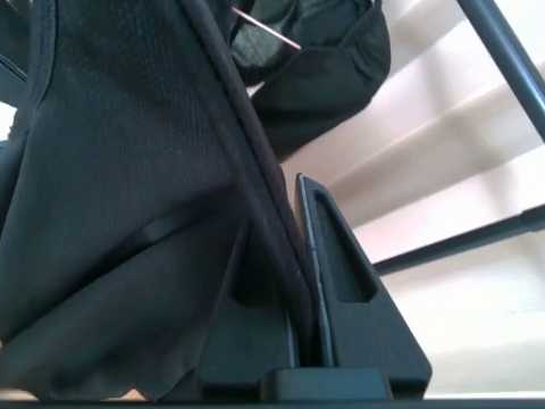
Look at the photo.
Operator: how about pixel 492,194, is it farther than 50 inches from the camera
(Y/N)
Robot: N
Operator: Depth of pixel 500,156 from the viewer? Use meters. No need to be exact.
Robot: 0.55
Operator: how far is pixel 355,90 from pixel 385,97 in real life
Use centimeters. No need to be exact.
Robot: 14
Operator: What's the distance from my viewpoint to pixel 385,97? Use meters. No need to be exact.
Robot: 0.64
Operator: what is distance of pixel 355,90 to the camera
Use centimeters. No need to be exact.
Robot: 53
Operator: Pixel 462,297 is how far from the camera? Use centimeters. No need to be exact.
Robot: 69
